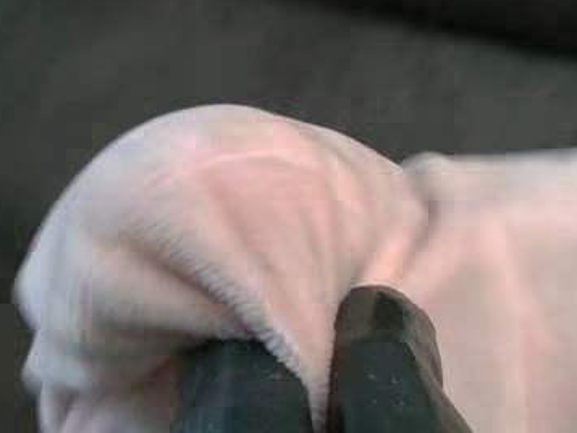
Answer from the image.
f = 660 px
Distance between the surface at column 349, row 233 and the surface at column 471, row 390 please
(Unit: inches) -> My estimate is 1.3 inches.
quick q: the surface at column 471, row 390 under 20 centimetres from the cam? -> Yes.
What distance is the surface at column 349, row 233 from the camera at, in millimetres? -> The depth is 90 millimetres.
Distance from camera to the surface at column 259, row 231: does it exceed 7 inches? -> No.
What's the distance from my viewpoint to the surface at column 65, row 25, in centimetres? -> It's roughly 41.7 centimetres from the lens.
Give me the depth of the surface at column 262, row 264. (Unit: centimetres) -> It's 7.2 centimetres away.
